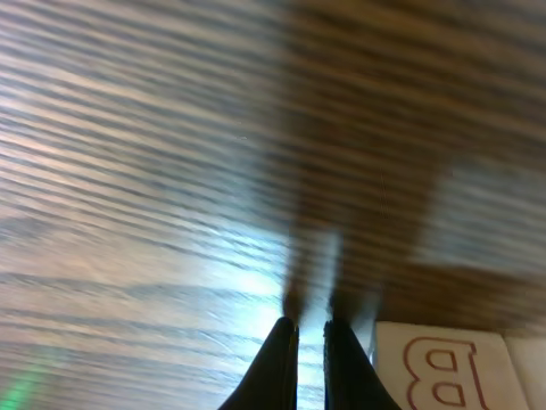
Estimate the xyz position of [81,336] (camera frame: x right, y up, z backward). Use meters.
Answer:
(-0.060, -0.041, -0.121)

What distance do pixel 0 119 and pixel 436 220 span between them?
9.0cm

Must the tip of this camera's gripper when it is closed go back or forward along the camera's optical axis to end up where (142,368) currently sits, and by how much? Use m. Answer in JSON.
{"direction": "forward", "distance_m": 0.030}

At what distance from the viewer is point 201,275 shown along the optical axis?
94mm

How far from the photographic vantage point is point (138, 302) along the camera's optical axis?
105 millimetres

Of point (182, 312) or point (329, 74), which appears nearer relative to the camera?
point (329, 74)

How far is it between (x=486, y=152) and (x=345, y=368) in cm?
4.7

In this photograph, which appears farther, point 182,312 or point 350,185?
point 182,312

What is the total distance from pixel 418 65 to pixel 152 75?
0.149 ft

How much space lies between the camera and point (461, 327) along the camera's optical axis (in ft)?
0.283

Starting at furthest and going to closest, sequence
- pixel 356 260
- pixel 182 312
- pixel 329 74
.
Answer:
1. pixel 182 312
2. pixel 356 260
3. pixel 329 74

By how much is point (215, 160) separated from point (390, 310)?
54mm

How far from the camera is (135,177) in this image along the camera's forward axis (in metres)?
0.081

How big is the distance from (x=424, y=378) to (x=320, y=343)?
0.030 m

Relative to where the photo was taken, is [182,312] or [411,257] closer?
[411,257]

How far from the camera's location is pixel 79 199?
0.088 metres

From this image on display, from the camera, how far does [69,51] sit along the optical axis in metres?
0.068

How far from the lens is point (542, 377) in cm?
7.9

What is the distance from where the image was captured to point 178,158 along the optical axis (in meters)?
0.076

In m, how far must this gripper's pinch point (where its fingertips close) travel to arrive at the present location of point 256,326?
0.014

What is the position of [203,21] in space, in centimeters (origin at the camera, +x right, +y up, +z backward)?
(-1.1, 2.9, -6.0)

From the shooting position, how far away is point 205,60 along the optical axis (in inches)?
2.51

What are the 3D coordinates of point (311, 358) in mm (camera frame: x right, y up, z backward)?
(11, -43, -104)

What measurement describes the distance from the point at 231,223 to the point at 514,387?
72 mm

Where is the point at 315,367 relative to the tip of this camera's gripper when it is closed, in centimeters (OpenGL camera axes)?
(0.4, -1.3, -1.1)

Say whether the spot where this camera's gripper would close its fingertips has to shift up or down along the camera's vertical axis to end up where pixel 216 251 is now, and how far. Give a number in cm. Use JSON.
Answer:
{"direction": "up", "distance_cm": 2.3}

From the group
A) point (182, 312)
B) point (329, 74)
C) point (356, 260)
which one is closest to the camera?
point (329, 74)
